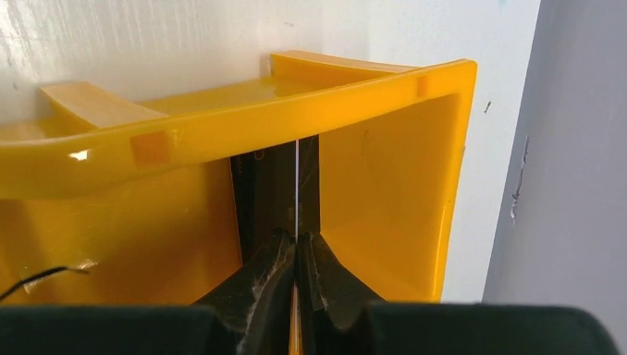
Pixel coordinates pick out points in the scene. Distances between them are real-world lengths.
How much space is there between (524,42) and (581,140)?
0.12 metres

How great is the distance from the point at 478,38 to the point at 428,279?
0.675ft

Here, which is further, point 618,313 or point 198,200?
point 618,313

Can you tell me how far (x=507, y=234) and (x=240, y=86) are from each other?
41.7cm

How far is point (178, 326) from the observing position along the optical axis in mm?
32

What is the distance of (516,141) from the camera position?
41.4 centimetres

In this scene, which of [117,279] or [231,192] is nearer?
[117,279]

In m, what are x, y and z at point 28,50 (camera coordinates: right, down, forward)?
(-0.088, -0.039, 0.120)

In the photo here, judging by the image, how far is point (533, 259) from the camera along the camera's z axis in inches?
18.40

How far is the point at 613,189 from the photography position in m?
0.39

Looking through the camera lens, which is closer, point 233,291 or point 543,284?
point 233,291

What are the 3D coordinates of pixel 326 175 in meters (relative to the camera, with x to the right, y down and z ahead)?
(0.007, -0.001, 0.206)

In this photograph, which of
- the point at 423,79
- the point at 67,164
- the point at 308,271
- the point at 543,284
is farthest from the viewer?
the point at 543,284

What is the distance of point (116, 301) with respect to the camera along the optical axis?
161 mm

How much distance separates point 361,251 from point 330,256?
3.94 inches

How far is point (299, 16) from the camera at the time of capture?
18.6 centimetres

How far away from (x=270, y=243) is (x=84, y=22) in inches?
3.71

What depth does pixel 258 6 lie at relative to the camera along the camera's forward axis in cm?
17.0

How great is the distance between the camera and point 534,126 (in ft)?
1.38

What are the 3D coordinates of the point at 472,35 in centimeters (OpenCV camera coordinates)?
(11.5, -10.3, 29.4)

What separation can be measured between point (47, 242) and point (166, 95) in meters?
0.07

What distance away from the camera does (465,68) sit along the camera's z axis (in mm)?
140

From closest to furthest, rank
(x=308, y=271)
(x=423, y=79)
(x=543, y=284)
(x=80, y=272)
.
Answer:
1. (x=308, y=271)
2. (x=423, y=79)
3. (x=80, y=272)
4. (x=543, y=284)
